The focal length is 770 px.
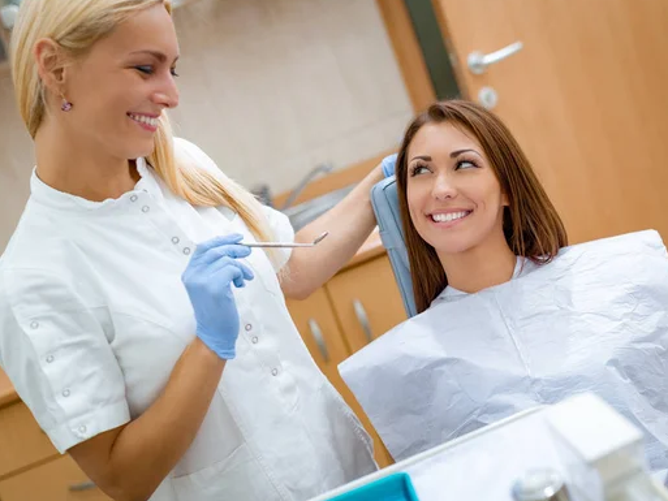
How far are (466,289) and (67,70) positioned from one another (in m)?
0.74

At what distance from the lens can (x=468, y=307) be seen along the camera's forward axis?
4.34 feet

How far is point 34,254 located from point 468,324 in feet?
2.28

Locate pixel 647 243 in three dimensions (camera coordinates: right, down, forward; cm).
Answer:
(54, -1, 131)

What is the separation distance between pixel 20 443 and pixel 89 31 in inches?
49.0

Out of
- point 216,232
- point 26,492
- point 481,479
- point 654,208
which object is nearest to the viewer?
point 481,479

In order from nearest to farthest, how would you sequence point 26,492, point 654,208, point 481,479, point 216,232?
point 481,479 → point 216,232 → point 26,492 → point 654,208

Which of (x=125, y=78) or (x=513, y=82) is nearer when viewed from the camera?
(x=125, y=78)

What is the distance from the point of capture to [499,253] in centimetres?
135

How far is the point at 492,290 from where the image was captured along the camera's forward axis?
132cm

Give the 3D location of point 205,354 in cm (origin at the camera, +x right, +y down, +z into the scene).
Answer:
(-17, 14, 103)

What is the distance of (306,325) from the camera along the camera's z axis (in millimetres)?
2066

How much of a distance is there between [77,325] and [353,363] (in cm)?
47

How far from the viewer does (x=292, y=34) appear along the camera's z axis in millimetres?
2531

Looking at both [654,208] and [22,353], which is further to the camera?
[654,208]

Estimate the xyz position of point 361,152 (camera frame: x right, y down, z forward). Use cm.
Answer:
(9, -33, 263)

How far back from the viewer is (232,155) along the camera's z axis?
100.0 inches

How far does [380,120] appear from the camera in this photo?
2625 mm

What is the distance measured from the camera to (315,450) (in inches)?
47.3

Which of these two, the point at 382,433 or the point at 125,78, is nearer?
the point at 125,78

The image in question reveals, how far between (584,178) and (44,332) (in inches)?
67.8

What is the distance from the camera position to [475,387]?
1.24 m

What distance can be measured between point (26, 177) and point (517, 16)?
1551 mm
